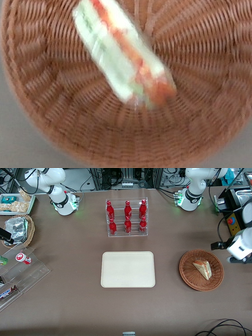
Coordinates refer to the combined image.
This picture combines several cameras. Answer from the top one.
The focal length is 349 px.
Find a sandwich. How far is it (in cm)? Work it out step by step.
Pixel: (123, 46)
Edge pixels: (97, 66), (141, 33)
Span in the image = sqrt((141 - 97)**2 + (66 - 33)**2) = 55 px
Real span ~ 5.2 cm
Depth = focal length * real span / span in the image = 349 * 5.2 / 55 = 33.0 cm
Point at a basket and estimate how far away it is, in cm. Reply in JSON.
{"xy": [35, 77], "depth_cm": 39.9}
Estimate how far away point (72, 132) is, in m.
0.418
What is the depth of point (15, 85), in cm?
37.8
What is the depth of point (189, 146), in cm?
42.1
